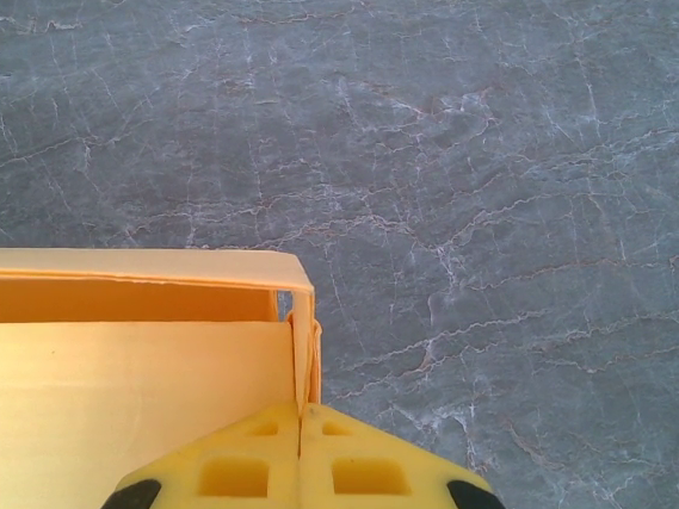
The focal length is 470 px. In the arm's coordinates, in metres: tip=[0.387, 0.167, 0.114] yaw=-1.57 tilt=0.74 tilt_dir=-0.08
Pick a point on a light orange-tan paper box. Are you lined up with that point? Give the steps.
Light orange-tan paper box: pixel (71, 365)
Where the gripper would land if lowered straight down: (283, 409)
Error right in the picture ≈ -0.047 m
Error up in the picture ≈ 0.012 m
Picture right, in the arm's axes = (cos(yaw), sin(yaw)) = (cos(-1.57), sin(-1.57)) = (0.001, -1.000)
Picture up, in the arm's axes = (-sin(yaw), cos(yaw)) = (1.000, 0.001)
Move = error right * picture right + error up * picture up = -0.047 * (0.001, -1.000) + 0.012 * (1.000, 0.001) = (0.012, 0.047) m
New position = tip + move = (0.387, 0.167) + (0.012, 0.047) = (0.399, 0.214) m
Distance to move = sqrt(0.012^2 + 0.047^2) = 0.049 m
Lined up (within 0.02 m)? 0.049 >= 0.02, so no
